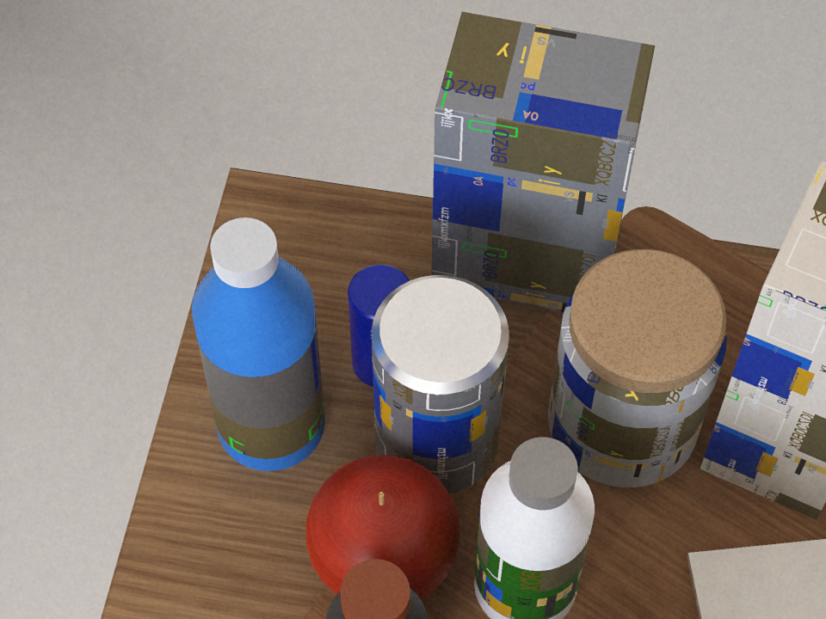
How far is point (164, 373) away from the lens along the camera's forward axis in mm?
1939

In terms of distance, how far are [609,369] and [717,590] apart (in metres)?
0.145

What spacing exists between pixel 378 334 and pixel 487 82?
0.135 m

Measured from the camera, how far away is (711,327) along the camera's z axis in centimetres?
80.9

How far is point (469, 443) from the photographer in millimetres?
844

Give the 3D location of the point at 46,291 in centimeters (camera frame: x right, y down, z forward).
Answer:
(-43.4, -2.2, 199.6)

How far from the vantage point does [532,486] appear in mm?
745

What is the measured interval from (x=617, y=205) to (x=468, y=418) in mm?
134

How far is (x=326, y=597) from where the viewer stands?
2.837 ft

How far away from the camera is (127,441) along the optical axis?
1895mm

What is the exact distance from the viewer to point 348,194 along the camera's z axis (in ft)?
3.263

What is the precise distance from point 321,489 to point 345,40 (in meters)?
1.423

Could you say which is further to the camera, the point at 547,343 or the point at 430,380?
the point at 547,343

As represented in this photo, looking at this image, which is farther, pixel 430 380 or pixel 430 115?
pixel 430 115

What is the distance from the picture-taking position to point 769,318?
758 mm

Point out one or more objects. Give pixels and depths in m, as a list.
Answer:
- bottle [259, 349]: 0.794 m
- can [440, 377]: 0.792 m

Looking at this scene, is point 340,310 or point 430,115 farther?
point 430,115

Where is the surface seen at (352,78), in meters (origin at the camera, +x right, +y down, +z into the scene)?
(-0.078, -0.295, 2.159)
